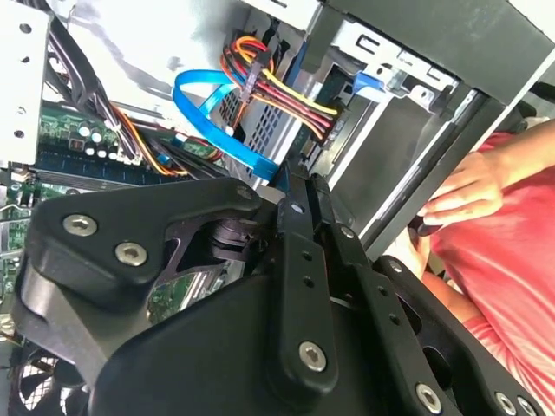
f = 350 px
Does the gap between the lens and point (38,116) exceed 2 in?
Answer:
Yes.
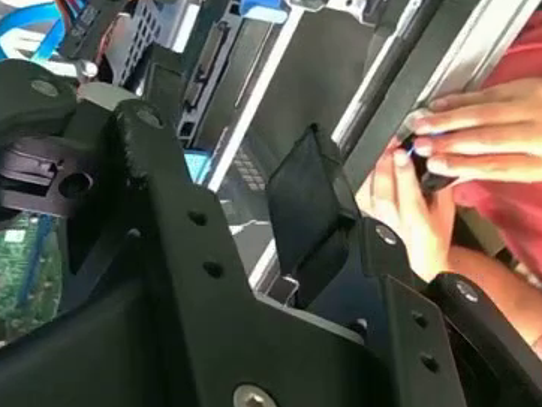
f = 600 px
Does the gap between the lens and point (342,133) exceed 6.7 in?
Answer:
Yes.
